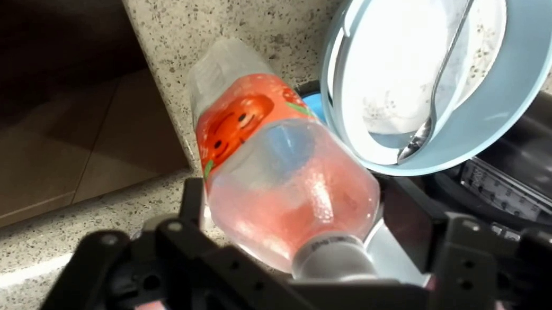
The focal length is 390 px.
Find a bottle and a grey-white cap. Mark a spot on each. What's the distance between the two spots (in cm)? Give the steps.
Bottle: at (293, 192), depth ~ 18.2 cm
Grey-white cap: at (331, 258), depth ~ 16.0 cm
Difference in the image plane ~ 2.8 cm
Depth difference = 18.2 - 16.0 = 2.2 cm
Total distance = sqrt(difference in the image plane**2 + depth difference**2) = sqrt(2.8**2 + 2.2**2) = 3.6 cm
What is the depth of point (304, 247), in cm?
17.4
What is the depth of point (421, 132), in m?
0.37
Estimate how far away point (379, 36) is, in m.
0.38
